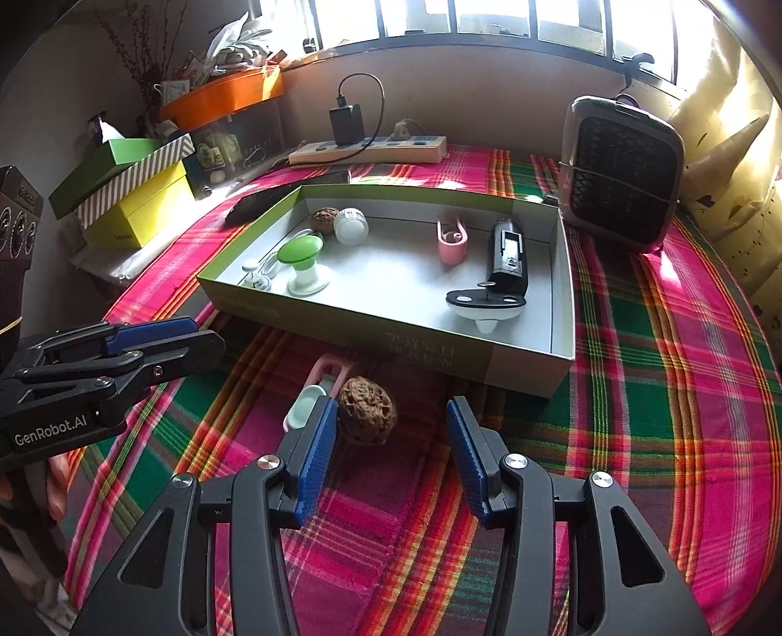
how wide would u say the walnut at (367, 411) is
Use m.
0.026
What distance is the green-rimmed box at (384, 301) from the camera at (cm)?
19.5
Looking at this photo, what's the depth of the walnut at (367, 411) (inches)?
4.7
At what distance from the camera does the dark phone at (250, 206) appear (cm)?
32.2
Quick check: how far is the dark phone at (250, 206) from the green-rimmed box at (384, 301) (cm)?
24.7
